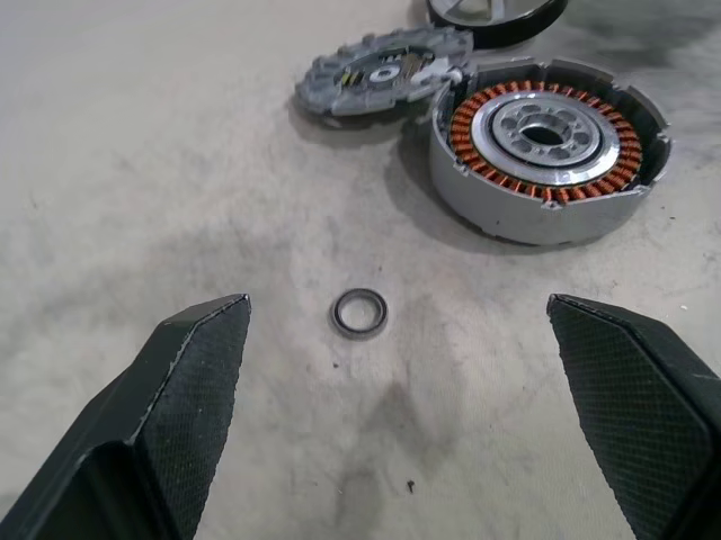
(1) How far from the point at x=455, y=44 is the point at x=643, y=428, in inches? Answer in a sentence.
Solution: A straight line from the point at x=643, y=428 to the point at x=455, y=44 would be 8.2 inches long.
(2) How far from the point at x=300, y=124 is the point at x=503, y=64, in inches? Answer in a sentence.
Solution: A straight line from the point at x=503, y=64 to the point at x=300, y=124 would be 4.0 inches long.
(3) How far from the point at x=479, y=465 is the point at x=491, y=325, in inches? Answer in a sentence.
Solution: A straight line from the point at x=491, y=325 to the point at x=479, y=465 would be 1.9 inches long.
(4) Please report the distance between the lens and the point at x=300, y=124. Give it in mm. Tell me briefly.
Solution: The point at x=300, y=124 sits 231 millimeters from the camera.
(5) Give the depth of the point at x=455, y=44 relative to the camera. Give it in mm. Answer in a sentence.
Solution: In this image, the depth of the point at x=455, y=44 is roughly 224 millimeters.
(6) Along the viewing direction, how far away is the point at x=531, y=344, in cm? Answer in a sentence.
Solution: The estimated depth of the point at x=531, y=344 from the camera is 15.7 centimeters.
